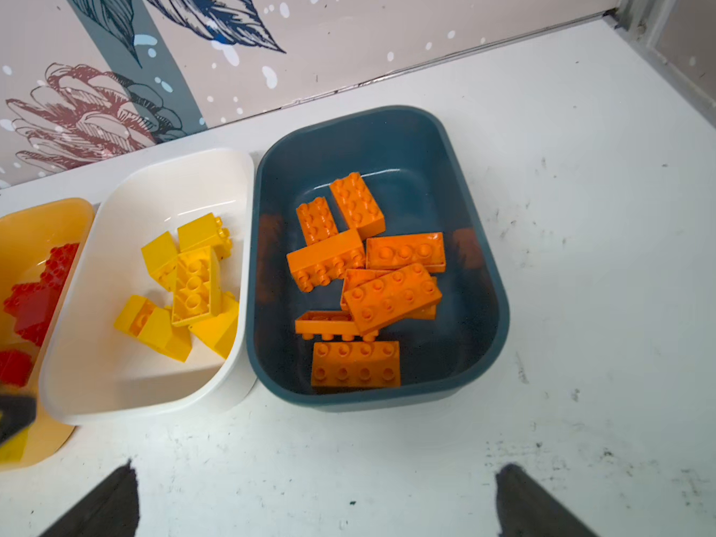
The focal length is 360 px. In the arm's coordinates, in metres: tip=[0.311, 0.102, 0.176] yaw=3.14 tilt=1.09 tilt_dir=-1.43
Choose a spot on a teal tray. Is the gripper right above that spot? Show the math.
Teal tray: at (488, 273)
Spot straight below the gripper: (385, 523)
Error right in the picture ≈ 0.082 m
Error up in the picture ≈ 0.119 m
Picture right, in the arm's axes = (cos(yaw), sin(yaw)) = (cos(3.14), sin(3.14)) = (-1.000, 0.002)
Picture up, in the arm's axes = (-sin(yaw), cos(yaw)) = (-0.002, -1.000)
Move = error right × picture right + error up × picture up = 0.082 × (-1.000, 0.002) + 0.119 × (-0.002, -1.000) = (-0.082, -0.119) m
New position = tip + move = (0.311, 0.102) + (-0.082, -0.119) = (0.229, -0.017) m
Distance to move = √((-0.082)² + (-0.119)²) = 0.145 m
Lined up (within 0.02 m)? 0.145 ≥ 0.02, so no
